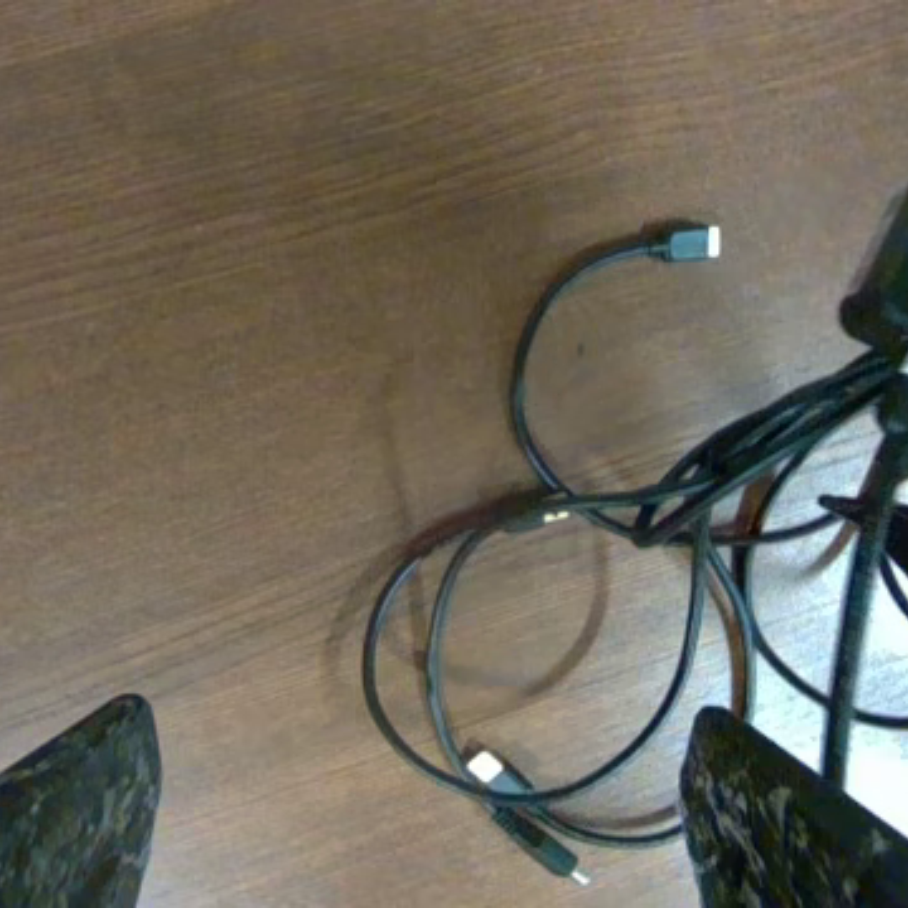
Lateral offset direction of the small connector near (692, 243) relative to the TCP: left or right?
Answer:
right
Along the approach axis only, how far from the fingertips to the small connector near (692, 243)?
Answer:
30.5 centimetres
